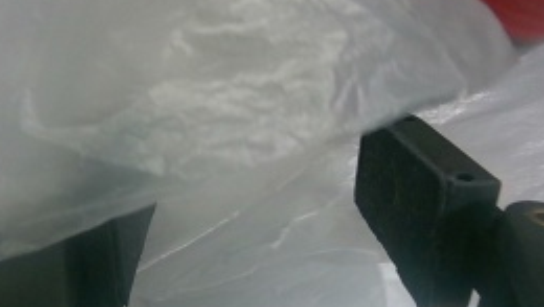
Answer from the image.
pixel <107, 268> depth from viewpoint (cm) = 7.5
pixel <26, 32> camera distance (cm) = 9.9
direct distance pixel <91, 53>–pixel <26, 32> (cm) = 1.7
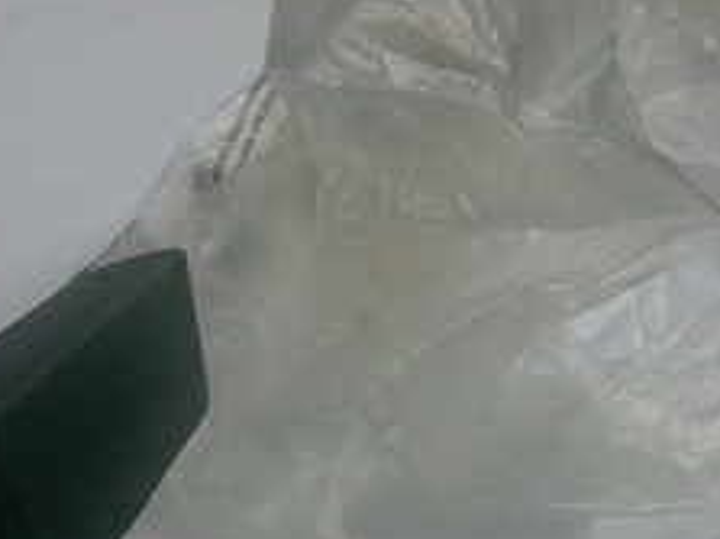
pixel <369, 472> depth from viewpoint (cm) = 20.0
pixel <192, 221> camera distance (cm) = 24.4
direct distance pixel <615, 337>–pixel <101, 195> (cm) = 19.7
